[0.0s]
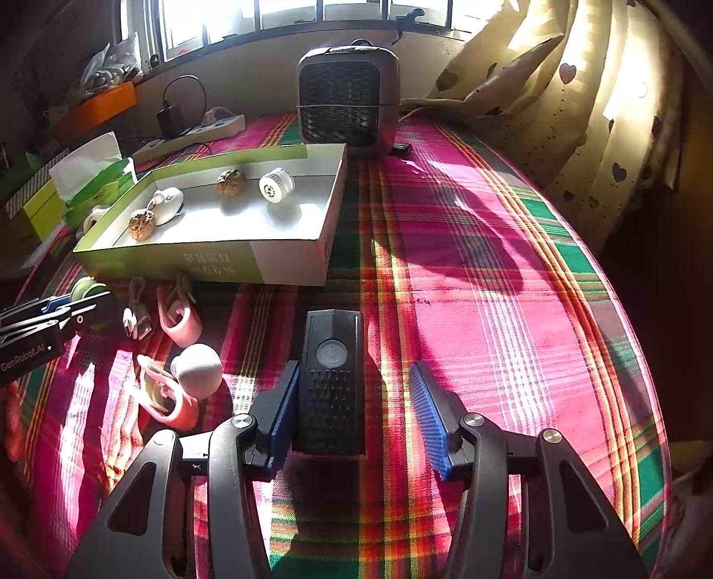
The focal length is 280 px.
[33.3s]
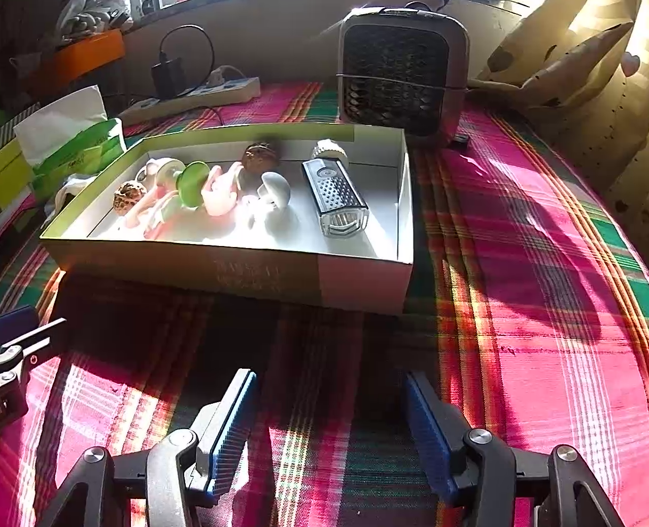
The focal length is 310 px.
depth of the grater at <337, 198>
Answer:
16.9 cm.
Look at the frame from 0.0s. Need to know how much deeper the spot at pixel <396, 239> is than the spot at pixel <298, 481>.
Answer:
9.3 cm.
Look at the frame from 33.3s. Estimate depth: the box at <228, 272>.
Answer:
13.7 cm.
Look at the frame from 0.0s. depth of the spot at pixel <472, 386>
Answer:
11.9 cm.
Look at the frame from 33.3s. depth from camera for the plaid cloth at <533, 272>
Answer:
16.0 cm.
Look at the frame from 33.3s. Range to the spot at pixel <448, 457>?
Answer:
6.4 cm.
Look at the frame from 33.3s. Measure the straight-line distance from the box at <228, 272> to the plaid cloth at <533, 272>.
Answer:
17.1 cm.
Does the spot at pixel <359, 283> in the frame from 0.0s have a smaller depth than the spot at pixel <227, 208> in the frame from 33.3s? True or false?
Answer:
True.
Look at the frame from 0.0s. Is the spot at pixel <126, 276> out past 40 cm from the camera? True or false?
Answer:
False.
